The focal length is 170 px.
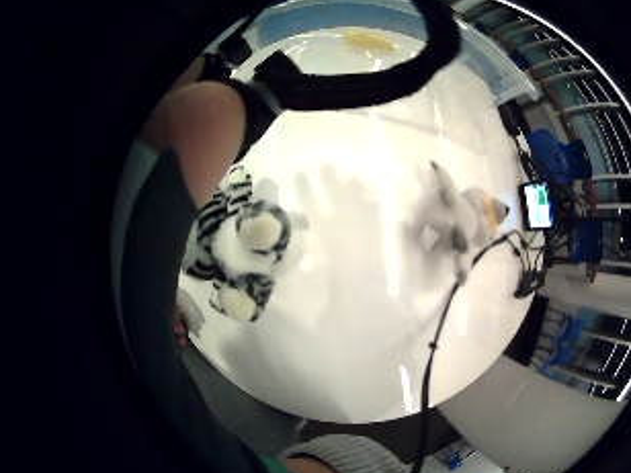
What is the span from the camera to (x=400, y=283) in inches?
7.19

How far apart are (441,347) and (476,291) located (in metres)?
0.115

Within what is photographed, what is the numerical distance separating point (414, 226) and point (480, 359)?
347 millimetres

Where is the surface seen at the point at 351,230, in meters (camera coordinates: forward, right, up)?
(0.192, 0.041, 0.007)

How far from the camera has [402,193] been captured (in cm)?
18.7

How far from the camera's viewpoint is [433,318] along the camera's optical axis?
0.177 metres

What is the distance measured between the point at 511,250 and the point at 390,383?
1.191 ft

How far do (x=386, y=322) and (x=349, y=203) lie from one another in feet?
0.514

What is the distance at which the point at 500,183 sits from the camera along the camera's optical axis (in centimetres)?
17.8

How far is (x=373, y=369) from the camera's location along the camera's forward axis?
180 mm

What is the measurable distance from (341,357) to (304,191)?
21.6cm

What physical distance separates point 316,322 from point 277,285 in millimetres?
64

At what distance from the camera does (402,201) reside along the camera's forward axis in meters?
0.186

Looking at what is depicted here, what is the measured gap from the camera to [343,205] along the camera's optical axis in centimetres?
19.5

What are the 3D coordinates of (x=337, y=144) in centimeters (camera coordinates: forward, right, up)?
(19.9, 2.0, 12.0)

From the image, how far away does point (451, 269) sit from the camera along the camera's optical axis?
0.176 m

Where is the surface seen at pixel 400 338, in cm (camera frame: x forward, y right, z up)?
(17.8, 10.4, -14.2)

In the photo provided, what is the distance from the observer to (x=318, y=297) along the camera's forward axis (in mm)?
191
